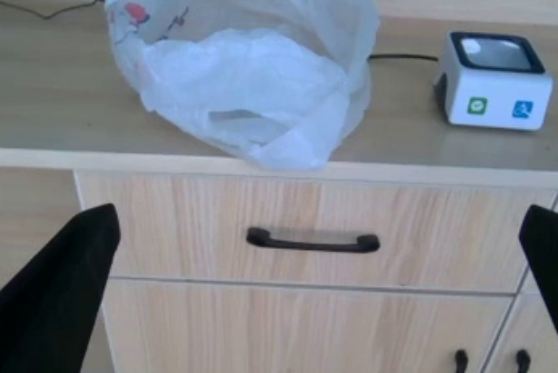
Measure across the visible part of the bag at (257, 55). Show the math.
Real size ≈ 22.4 cm
Opposite edges: (115, 55), (368, 55)
Apparent size = 368 - 115 = 253 px
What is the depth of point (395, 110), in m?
0.575
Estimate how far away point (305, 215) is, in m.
0.513
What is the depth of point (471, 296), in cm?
57.9
